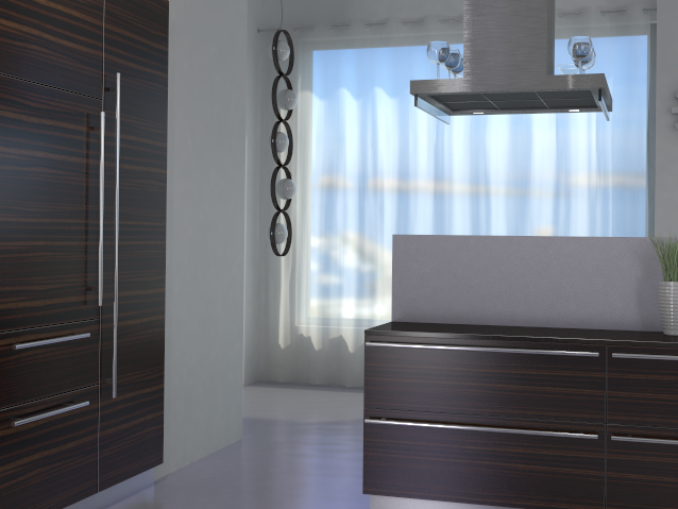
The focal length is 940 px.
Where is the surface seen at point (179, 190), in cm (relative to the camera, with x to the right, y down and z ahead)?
(-87, -35, 517)

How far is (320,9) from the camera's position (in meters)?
8.14

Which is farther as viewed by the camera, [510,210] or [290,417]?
[510,210]

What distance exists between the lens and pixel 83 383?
14.0ft

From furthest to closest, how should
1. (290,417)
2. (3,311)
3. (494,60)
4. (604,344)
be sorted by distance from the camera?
(290,417) > (494,60) > (604,344) > (3,311)

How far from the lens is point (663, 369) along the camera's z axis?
3.96 metres

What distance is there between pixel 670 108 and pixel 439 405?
3918 millimetres

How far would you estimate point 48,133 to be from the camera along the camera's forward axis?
398 cm

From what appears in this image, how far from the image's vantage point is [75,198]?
4.17 m

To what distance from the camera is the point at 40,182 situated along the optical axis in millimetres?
3940

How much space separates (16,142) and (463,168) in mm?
4503

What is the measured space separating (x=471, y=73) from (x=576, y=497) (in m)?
2.12

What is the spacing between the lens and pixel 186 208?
207 inches

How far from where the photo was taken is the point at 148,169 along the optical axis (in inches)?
187

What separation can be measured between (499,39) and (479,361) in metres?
1.65

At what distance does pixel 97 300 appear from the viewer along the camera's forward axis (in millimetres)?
4347

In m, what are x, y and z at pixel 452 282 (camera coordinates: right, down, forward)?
(0.57, 0.14, 4.73)

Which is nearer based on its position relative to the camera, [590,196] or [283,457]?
[283,457]

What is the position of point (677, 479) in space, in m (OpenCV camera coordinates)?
(1.43, 0.95, 3.95)

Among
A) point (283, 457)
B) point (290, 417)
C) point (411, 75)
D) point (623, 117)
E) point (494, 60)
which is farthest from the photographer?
point (411, 75)

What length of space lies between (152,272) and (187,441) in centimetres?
109

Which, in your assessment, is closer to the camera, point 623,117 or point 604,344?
point 604,344

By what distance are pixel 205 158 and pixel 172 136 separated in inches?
15.7
